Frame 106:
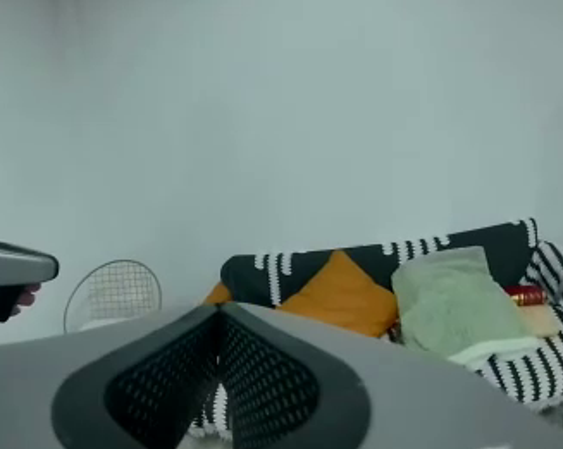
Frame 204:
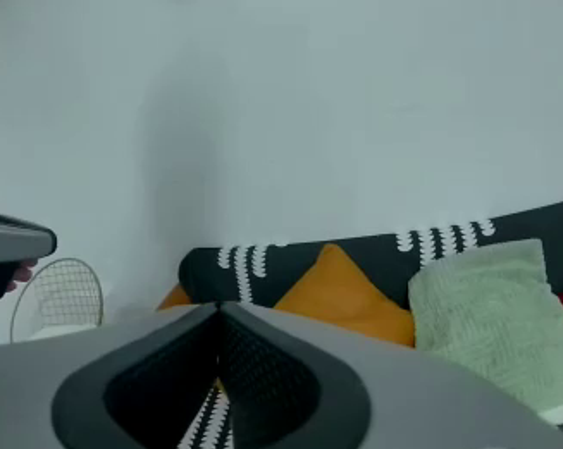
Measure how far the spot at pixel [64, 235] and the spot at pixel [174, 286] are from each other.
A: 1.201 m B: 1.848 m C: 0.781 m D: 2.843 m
C
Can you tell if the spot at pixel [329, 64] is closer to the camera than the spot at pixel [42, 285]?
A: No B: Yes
B
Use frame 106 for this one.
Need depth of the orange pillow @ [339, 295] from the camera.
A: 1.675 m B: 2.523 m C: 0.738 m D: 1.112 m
D
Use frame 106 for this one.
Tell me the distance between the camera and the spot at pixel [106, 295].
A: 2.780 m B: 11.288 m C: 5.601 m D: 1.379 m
D
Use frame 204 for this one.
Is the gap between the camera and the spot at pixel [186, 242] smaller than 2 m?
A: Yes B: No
A
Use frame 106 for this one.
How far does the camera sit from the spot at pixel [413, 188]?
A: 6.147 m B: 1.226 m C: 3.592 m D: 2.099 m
B
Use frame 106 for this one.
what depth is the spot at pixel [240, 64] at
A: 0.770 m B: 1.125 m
B
